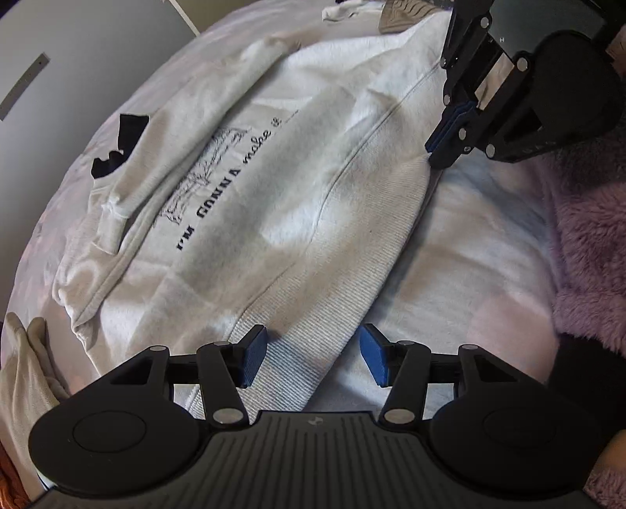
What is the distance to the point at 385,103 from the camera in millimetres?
215

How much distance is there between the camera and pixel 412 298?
188 mm

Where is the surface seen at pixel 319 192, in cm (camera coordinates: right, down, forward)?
(0.3, -5.0, 21.1)

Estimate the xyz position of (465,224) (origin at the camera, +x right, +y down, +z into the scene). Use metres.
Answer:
(0.111, -0.027, 0.195)

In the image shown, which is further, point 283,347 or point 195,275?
point 195,275

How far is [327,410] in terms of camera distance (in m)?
0.177

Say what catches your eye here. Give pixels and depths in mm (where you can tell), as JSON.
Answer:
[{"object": "fuzzy purple blanket", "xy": [587, 234]}, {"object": "ribbed hem", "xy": [344, 282], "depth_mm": 170}, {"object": "plain wall", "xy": [78, 42]}, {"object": "light grey sweatshirt", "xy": [297, 195], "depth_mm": 226}]

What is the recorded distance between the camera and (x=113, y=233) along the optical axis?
1.029 feet

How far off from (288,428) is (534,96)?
157 mm

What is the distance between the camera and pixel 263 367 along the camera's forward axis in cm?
15.7

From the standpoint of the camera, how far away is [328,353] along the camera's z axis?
0.159 m

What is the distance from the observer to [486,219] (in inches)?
7.48

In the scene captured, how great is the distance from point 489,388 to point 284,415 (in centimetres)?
5.5

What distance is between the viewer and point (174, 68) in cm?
70.6

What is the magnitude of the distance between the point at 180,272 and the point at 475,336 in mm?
217

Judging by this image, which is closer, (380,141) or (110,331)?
(380,141)

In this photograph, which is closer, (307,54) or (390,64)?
(390,64)

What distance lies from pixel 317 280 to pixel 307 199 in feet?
0.235
